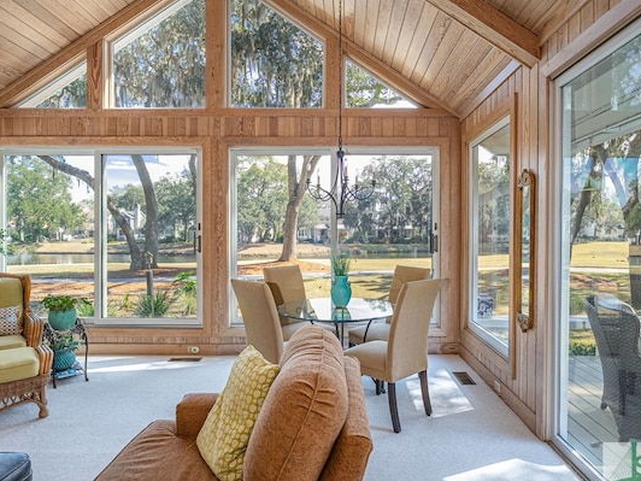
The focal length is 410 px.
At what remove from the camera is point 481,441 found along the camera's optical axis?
261 cm

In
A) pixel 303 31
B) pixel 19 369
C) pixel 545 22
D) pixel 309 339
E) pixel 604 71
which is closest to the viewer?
pixel 309 339

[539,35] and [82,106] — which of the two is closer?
[539,35]

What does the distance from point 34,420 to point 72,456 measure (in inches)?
30.9

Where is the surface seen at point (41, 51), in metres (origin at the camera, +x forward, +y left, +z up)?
(4.49, 2.95, 2.01)

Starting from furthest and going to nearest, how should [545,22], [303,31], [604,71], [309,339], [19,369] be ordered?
[303,31]
[19,369]
[545,22]
[604,71]
[309,339]

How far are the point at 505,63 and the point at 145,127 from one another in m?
3.71

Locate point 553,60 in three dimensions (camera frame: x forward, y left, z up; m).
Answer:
(2.46, -1.45, 1.12)

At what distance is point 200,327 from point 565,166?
384cm

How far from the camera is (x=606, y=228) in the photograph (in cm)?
206

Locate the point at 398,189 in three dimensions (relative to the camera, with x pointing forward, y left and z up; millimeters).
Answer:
(4616, -892, 578)

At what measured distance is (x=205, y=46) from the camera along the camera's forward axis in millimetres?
4650

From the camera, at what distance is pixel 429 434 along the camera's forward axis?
8.90 ft

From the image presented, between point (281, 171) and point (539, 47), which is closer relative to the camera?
point (539, 47)

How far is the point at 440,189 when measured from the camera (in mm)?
4464

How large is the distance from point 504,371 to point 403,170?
2.36 m

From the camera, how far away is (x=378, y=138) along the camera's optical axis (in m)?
4.50

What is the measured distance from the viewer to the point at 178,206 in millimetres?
4703

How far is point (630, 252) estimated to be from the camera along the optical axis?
1.87 metres

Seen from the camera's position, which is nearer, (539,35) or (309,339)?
(309,339)

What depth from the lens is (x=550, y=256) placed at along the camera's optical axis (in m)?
2.55

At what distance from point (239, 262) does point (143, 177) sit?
1443 millimetres

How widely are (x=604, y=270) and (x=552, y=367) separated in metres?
0.78
